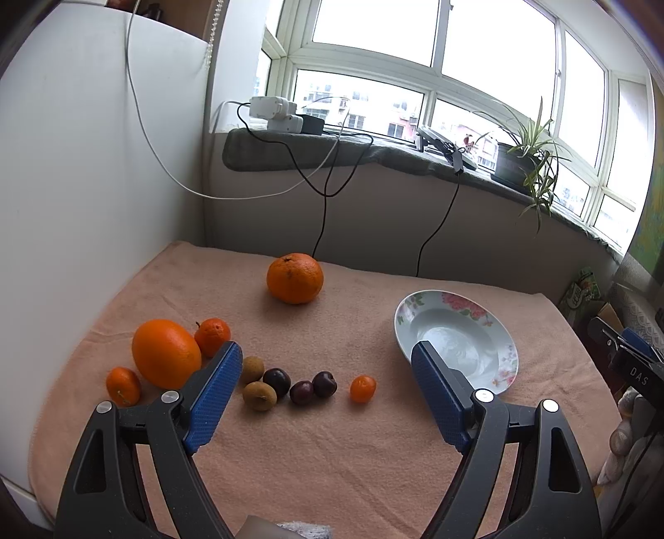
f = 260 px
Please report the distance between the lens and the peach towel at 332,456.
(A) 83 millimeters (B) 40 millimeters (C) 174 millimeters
(C) 174 millimeters

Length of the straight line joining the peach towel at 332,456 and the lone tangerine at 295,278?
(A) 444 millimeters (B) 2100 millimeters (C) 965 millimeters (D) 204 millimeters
(D) 204 millimeters

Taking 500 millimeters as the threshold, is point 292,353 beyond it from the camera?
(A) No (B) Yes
(A) No

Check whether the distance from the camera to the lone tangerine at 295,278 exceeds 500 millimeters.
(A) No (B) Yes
(A) No

